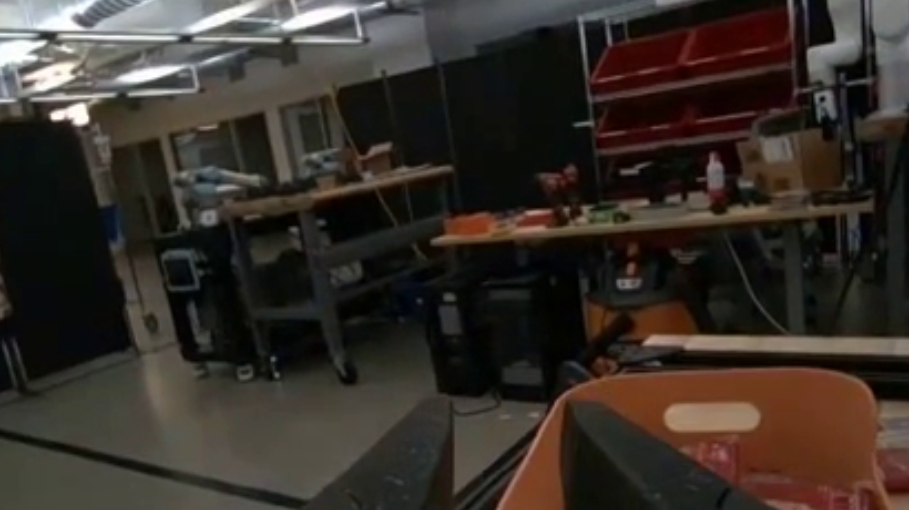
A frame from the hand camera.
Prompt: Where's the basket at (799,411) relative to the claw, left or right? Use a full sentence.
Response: Compared with the jaws, the basket at (799,411) is off to the right.

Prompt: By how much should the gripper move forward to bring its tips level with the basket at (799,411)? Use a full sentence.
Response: The approach-axis offset between the TCP and the basket at (799,411) is 0.293 metres.

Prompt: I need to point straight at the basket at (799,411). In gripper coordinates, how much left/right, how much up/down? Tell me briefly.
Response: Shift 0.201 metres right and 0.153 metres down.

